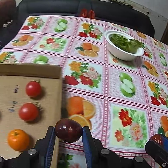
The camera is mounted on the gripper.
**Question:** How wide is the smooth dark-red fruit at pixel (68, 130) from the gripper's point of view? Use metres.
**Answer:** ~0.029 metres

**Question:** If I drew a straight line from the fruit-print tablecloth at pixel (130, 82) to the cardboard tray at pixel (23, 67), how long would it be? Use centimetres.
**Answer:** ~28.0 centimetres

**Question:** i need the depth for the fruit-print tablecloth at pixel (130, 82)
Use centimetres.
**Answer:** ~28.4 centimetres

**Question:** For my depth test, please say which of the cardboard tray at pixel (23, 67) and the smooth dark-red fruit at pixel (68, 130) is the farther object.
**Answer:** the cardboard tray

